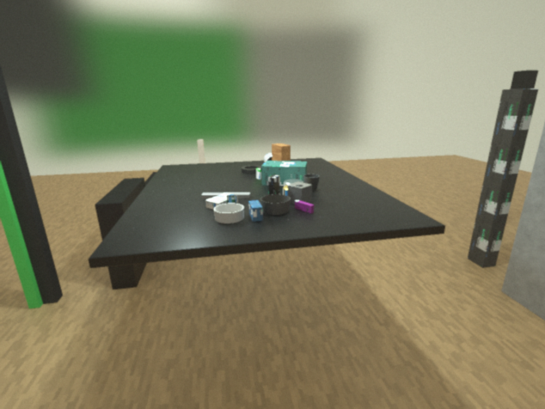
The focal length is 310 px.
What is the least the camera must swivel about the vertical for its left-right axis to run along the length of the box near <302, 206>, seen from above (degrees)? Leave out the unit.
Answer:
48
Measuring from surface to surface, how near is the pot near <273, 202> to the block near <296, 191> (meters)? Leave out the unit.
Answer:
0.043
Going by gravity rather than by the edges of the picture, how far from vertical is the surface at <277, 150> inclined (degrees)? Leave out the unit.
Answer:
1
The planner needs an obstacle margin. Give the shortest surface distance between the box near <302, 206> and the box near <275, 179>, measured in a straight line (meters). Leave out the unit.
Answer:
0.101
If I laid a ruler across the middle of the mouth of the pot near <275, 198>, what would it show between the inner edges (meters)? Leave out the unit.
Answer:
0.100
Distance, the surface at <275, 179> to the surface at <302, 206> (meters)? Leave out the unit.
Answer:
0.157
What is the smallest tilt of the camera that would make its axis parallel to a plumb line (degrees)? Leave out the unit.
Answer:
71
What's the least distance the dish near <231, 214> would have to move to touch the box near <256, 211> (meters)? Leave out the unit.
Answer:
0.021
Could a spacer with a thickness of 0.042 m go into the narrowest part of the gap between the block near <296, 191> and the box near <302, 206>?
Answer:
no
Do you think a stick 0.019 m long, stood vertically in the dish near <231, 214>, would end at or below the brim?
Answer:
yes
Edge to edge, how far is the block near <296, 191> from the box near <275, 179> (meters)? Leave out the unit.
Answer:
0.042
